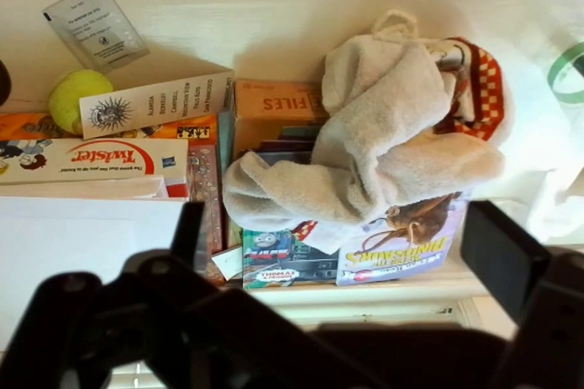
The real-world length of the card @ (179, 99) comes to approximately 14.6 cm.
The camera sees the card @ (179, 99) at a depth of 46.4 cm.
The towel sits 42.4 cm from the camera.
